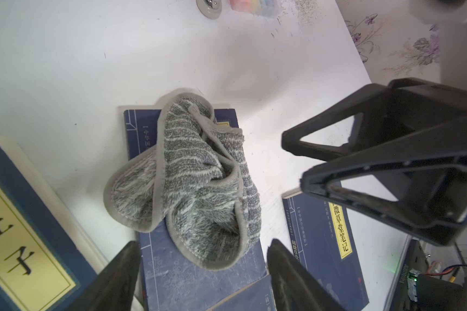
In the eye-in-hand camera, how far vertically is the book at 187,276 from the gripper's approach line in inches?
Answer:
Just 3.7 inches down.
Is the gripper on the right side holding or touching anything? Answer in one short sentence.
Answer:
No, the gripper on the right is open and isn't holding anything.
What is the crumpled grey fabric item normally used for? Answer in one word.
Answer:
Cleaning
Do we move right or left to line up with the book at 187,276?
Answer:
Going by the photo, left.
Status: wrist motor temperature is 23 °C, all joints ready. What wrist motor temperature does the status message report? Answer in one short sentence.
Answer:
The wrist motor temperature is 23 °C.
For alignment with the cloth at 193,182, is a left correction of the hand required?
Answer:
Yes.
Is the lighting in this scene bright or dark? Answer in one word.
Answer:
Bright
